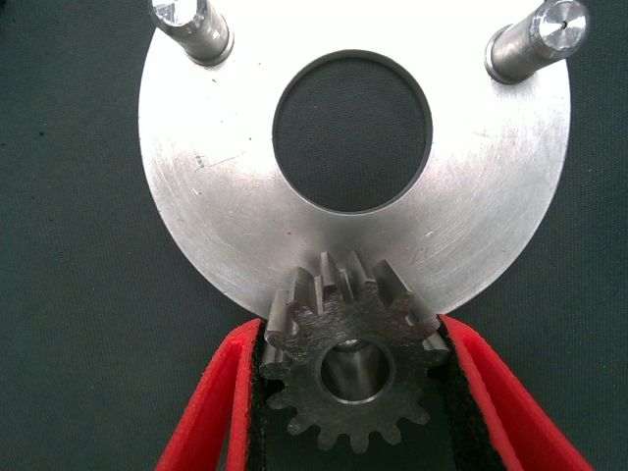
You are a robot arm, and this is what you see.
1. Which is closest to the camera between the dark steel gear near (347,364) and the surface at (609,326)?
dark steel gear near (347,364)
